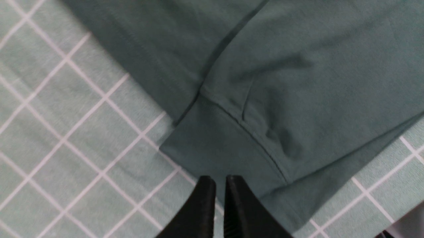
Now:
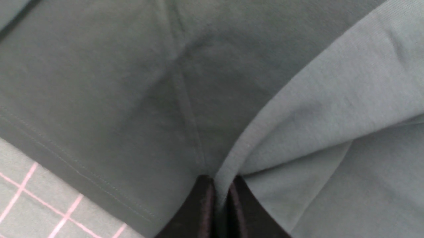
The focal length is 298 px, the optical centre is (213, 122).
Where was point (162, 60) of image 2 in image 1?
out of view
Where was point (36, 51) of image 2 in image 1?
out of view
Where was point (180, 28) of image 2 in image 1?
out of view
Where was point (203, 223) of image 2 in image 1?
on the gripper
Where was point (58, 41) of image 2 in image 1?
out of view
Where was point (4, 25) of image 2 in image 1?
out of view
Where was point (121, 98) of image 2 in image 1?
out of view
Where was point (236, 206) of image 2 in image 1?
on the gripper
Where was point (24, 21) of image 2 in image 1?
out of view
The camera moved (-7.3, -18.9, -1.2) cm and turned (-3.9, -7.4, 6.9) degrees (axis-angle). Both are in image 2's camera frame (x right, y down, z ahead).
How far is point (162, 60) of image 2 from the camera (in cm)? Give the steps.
In image 1: out of view, so can't triangulate
Depth ≈ 18.2 cm
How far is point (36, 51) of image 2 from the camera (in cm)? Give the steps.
In image 1: out of view, so can't triangulate
Depth ≈ 18.8 cm
